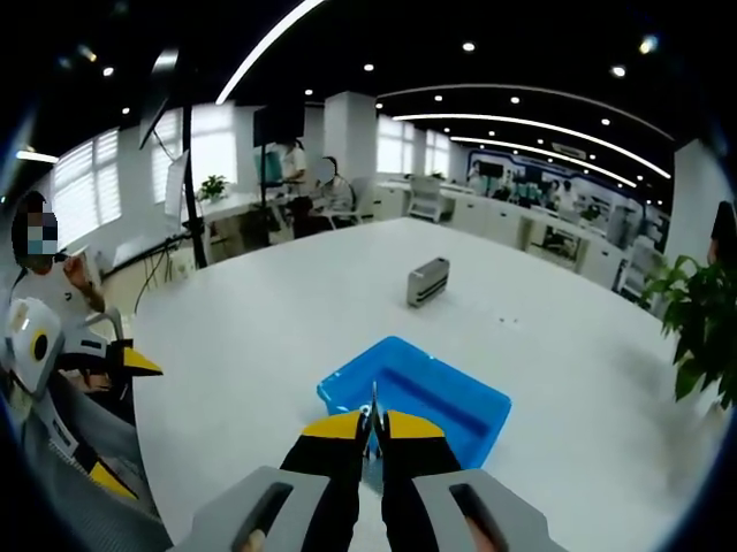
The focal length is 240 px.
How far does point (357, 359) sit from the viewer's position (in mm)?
263

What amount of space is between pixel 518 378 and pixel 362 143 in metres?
4.395

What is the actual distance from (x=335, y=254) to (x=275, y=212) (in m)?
1.688

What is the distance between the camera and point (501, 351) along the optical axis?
34.3 centimetres

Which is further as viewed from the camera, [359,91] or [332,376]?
[359,91]

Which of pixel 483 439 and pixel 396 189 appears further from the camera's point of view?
pixel 396 189

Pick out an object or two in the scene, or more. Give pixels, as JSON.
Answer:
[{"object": "tweezers", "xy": [373, 403]}]

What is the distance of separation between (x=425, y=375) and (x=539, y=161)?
6.548 meters

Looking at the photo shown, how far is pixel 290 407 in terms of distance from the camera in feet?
0.825

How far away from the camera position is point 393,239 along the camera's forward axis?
0.824 meters

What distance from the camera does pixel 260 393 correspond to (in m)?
0.263

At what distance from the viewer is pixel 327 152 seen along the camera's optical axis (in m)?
3.758

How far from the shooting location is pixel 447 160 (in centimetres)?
579.7

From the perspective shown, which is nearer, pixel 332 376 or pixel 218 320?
pixel 332 376

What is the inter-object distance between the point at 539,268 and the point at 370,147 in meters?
4.126

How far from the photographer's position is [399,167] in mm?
5406

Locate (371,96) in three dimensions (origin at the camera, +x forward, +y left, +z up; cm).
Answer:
(327.3, -0.2, 356.2)

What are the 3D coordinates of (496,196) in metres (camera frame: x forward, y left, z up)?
(4.627, -2.825, 2.227)
